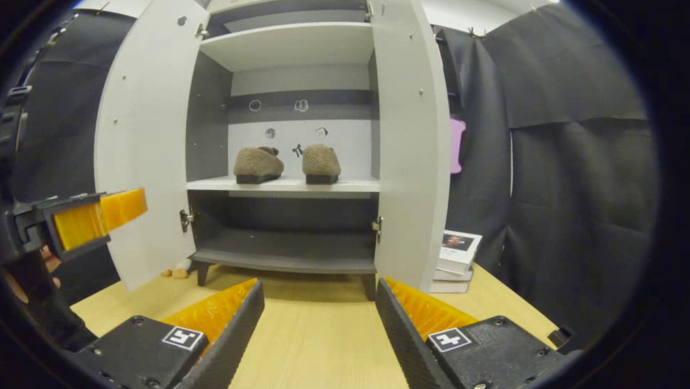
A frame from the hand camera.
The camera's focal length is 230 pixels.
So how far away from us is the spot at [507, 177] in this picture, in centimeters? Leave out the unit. 95.9
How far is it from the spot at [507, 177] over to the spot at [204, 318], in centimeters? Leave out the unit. 129.0
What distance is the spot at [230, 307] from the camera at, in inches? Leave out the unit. 4.0
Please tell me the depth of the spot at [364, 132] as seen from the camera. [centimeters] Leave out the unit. 71.8
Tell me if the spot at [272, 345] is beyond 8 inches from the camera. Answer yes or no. yes
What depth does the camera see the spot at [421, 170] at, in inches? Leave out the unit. 10.3
